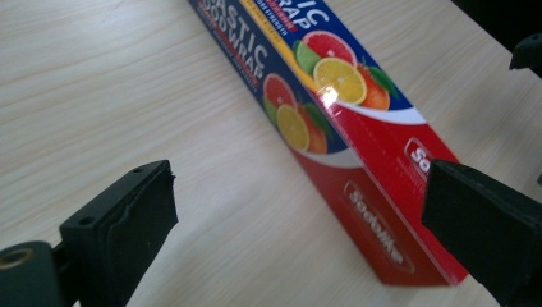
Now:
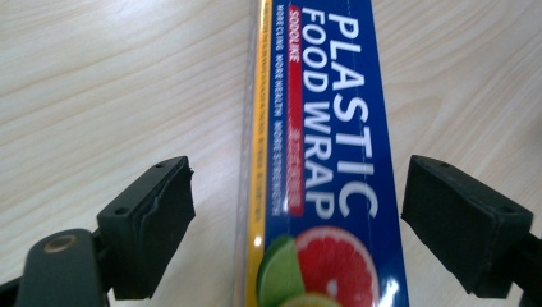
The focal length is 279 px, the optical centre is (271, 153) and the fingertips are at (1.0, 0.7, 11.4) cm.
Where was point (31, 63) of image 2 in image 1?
[25, 59]
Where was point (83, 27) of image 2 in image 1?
[71, 33]
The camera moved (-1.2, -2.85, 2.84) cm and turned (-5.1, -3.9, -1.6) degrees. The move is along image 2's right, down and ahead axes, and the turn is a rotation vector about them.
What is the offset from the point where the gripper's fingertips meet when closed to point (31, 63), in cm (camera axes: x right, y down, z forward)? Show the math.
Match in image 1: (25, 59)
Lens distortion: small
With the camera's turn undone = (25, 59) rotated by (5.1, 3.9, 1.6) degrees = (52, 30)
Shift in y = 30 - 63 = -33 px
Pixels from centre = 30 - 153 = -123 px
Depth = (focal length * move down - pixels from centre * move ahead) / shift = (279 * (-2.85) - (-123) * 2.84) / (-33) = (-795.15 - (-349.32)) / (-33) = -445.83 / (-33) = 13.5 cm
Right of the camera: about -11.8 cm
Down from the camera: about -4.4 cm
From the fingertips = (right, down, depth) - fingertips = (-11.8, -4.4, 13.5) - (1.0, 0.7, 11.4) = (-12.8, -5.1, 2.1) cm
If I closed now, would that point be between the fingertips? no
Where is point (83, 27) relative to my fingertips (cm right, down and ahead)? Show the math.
Match in image 1: (71, 33)
Lens distortion: small
With the camera's turn undone = (71, 33) rotated by (5.1, 3.9, 1.6) degrees = (94, 3)
Shift in y = 3 - 27 = -24 px
Pixels from centre = 3 - 153 = -150 px
Depth = (focal length * move down - pixels from centre * move ahead) / shift = (279 * (-2.85) - (-150) * 2.84) / (-24) = (-795.15 - (-426)) / (-24) = -369.15 / (-24) = 15.4 cm
Right of the camera: about -10.5 cm
Down from the camera: about -7.1 cm
From the fingertips = (right, down, depth) - fingertips = (-10.5, -7.1, 15.4) - (1.0, 0.7, 11.4) = (-11.5, -7.8, 4.0) cm
If I closed now, would that point be between the fingertips? no
